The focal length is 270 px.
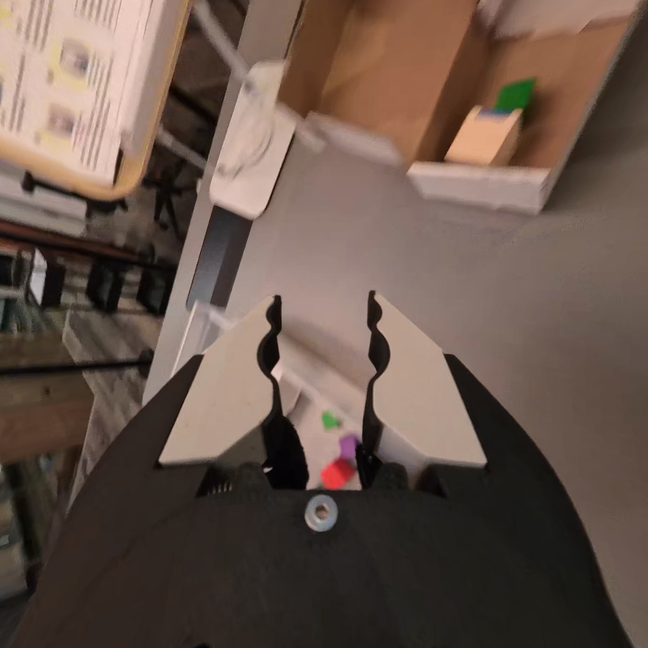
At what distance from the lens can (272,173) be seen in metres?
0.413

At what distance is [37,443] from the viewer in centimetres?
247.6

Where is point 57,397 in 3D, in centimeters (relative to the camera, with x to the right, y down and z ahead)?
(-248.1, 68.7, 253.1)

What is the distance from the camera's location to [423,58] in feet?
0.770

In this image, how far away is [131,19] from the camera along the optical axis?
0.271 meters

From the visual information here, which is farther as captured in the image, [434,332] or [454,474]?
[434,332]

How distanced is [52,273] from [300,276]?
1718mm

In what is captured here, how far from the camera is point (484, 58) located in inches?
10.16

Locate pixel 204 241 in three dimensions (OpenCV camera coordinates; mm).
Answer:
(-225, -156, 511)

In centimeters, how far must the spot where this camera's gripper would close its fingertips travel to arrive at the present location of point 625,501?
26.6

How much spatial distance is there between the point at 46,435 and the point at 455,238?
12.044ft

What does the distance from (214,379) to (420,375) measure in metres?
0.063

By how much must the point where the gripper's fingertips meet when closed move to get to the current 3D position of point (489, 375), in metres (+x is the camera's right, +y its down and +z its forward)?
(0.151, 0.062, 0.097)

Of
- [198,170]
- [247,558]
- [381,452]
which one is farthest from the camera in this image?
[198,170]

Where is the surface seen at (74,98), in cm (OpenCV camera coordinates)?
(-26.6, -24.0, 28.9)

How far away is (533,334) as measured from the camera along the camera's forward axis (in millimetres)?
232

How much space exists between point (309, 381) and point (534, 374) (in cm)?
19.5

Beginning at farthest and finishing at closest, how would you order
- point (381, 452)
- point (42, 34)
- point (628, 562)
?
point (42, 34) > point (628, 562) > point (381, 452)

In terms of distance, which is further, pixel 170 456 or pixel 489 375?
pixel 489 375

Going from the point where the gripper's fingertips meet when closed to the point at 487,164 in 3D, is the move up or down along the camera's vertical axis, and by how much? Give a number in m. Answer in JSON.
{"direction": "up", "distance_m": 0.114}

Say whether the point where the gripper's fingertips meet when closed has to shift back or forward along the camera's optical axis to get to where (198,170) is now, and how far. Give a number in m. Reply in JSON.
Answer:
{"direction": "forward", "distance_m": 1.731}

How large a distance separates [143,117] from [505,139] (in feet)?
1.172

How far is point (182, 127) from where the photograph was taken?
2032mm

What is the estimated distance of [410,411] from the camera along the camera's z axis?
0.072 metres

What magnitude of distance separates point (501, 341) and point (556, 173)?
5.40 inches

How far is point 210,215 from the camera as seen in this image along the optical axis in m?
0.504

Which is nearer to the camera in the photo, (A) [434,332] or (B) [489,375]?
(B) [489,375]
